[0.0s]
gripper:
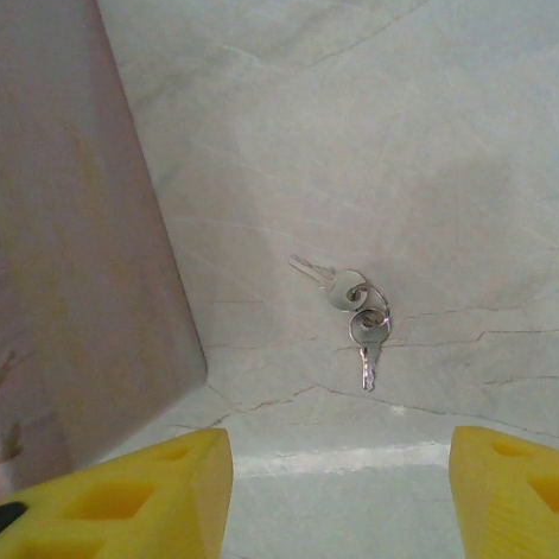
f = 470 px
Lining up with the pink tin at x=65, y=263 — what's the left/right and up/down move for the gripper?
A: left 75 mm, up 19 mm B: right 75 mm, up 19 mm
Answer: A
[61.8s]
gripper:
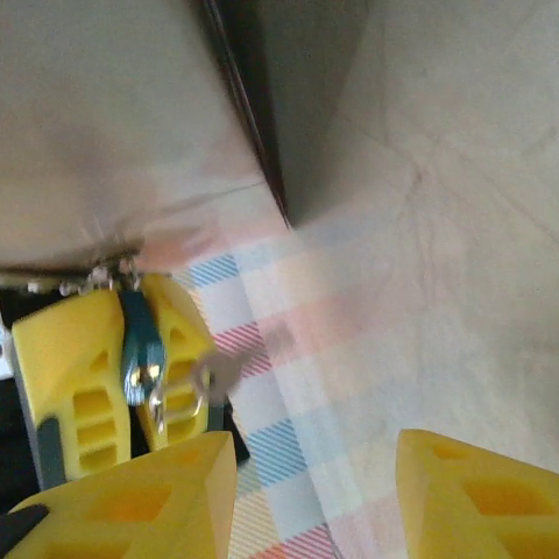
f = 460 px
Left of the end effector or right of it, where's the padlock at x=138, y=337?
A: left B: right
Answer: A
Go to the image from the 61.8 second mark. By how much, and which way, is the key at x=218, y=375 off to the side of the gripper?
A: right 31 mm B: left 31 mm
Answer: B
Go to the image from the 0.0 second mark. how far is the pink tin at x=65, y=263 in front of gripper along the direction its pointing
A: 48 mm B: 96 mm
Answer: A
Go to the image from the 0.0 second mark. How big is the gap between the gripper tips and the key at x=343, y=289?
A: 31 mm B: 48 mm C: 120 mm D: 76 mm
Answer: D
